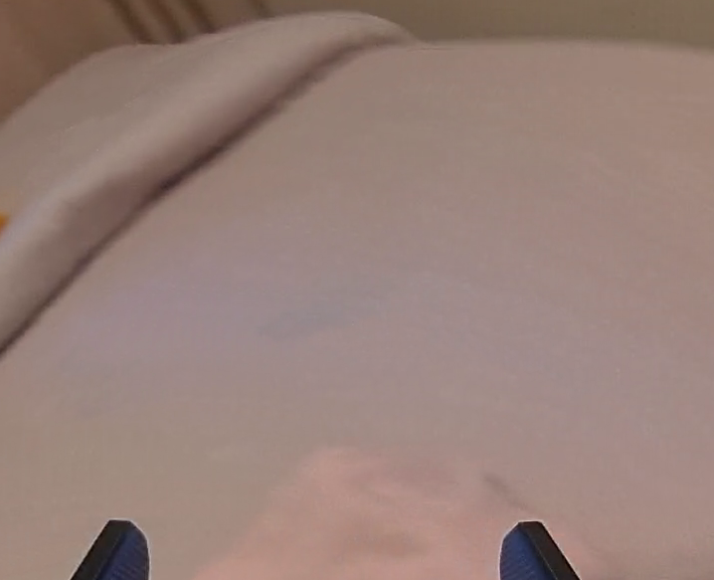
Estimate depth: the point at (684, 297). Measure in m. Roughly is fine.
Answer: Approx. 0.26 m
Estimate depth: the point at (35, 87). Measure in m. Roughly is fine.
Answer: Approx. 1.24 m
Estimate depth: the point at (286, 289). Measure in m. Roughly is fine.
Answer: Approx. 0.41 m
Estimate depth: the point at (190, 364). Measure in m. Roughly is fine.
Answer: Approx. 0.40 m
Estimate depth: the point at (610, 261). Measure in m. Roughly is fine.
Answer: Approx. 0.30 m
